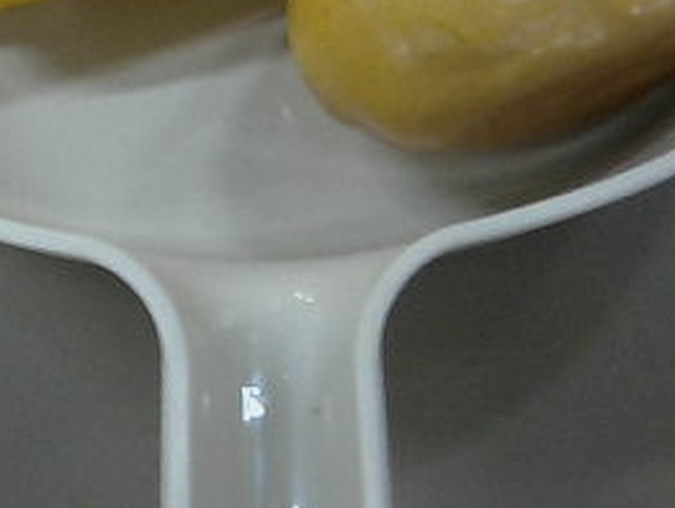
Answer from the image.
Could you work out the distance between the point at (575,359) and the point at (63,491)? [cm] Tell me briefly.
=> ~10.2 cm
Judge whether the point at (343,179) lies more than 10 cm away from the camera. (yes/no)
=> yes
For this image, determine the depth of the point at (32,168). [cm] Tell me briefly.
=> The point at (32,168) sits about 22.6 cm away.
